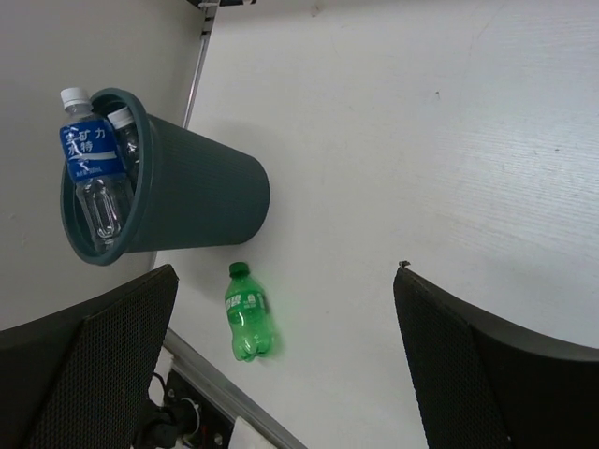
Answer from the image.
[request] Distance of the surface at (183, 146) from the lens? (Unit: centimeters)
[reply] 46.3 cm
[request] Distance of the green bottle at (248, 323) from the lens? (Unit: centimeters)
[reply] 57.6 cm
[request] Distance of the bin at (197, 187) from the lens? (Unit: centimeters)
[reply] 47.9 cm
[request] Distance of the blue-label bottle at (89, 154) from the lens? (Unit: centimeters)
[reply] 46.3 cm
